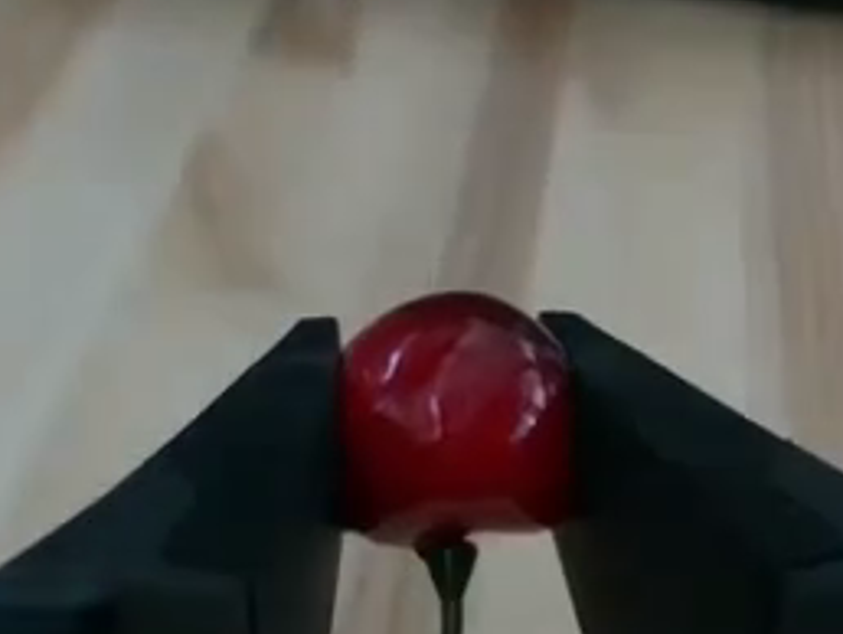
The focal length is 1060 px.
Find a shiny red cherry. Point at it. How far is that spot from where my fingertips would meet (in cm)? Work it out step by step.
Where the fingertips would meet: pixel (434, 365), depth ≈ 11.0 cm
Shiny red cherry: pixel (452, 367), depth ≈ 9.0 cm
Ahead = object depth − fingertip depth = 9.0 − 11.0 = -2.0 cm
Right of the fingertips ≈ 0.0 cm
Down from the fingertips ≈ -0.3 cm
Total distance = √(ahead² + right² + down²) = √((-2.0)² + 0.0² + (-0.3)²) = 2.0 cm
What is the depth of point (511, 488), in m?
0.088
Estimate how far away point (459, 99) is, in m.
0.282
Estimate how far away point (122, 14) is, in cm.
31.0
